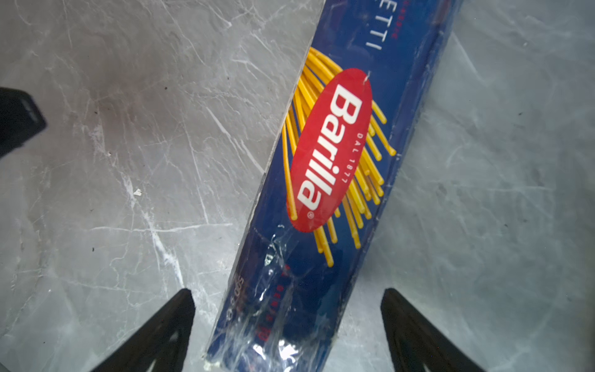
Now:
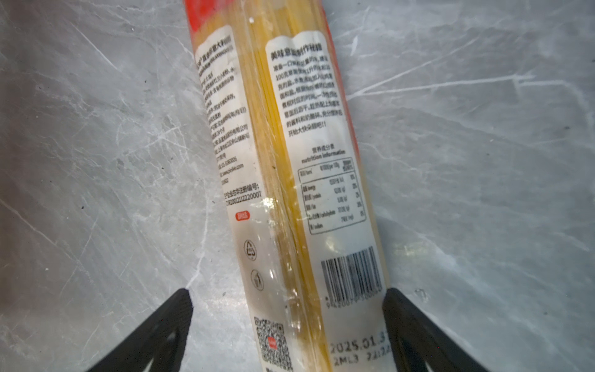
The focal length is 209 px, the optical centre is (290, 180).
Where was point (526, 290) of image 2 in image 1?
out of view
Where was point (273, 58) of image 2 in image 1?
out of view
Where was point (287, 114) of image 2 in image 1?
out of view
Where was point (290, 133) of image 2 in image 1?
out of view
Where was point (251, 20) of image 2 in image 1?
out of view
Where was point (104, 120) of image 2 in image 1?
[438, 131]
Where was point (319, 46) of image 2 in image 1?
out of view
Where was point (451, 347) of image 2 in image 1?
on the gripper
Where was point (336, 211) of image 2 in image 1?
out of view
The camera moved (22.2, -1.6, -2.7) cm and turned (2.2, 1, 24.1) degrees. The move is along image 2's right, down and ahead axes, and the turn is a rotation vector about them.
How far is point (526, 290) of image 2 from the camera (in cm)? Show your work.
Same point in image 1: out of view, so can't triangulate
Depth ≈ 10.9 cm
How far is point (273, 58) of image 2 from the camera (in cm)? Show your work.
Same point in image 1: out of view, so can't triangulate
Depth ≈ 10.5 cm
